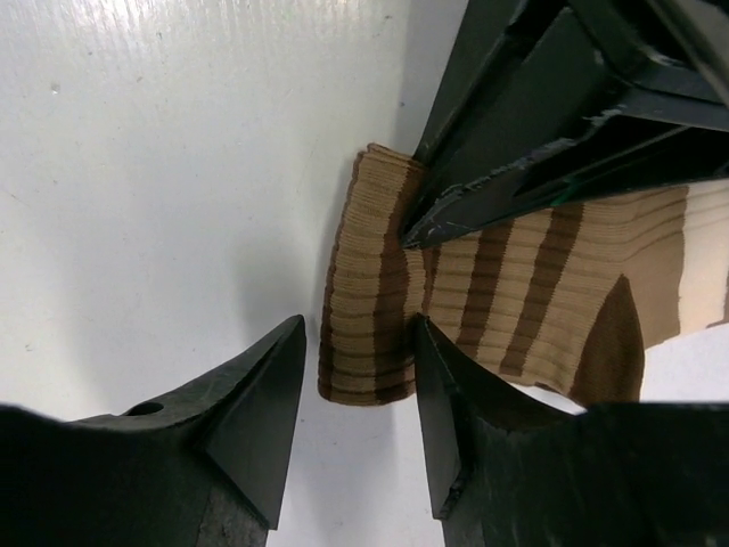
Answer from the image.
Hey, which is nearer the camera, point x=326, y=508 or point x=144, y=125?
point x=144, y=125
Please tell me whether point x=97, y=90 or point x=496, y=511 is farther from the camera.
point x=97, y=90
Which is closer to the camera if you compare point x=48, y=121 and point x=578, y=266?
point x=48, y=121
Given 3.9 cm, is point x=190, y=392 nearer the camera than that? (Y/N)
N
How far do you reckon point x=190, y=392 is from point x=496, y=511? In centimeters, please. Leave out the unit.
5.8
